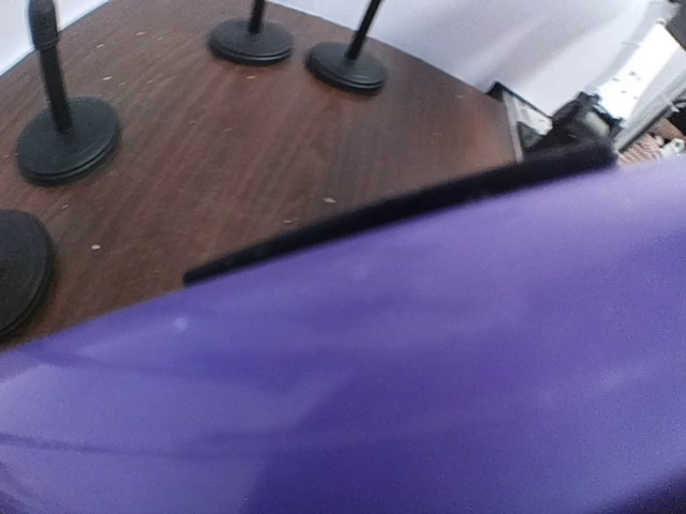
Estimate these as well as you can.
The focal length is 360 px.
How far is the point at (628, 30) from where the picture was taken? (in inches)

It's 16.7 inches away.

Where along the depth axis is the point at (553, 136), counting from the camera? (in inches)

It's roughly 17.6 inches from the lens.

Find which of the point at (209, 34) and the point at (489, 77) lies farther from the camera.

The point at (489, 77) is further away.

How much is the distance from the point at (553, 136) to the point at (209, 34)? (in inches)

Close to 19.9 inches.

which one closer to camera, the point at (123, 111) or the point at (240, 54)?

The nearer one is the point at (123, 111).

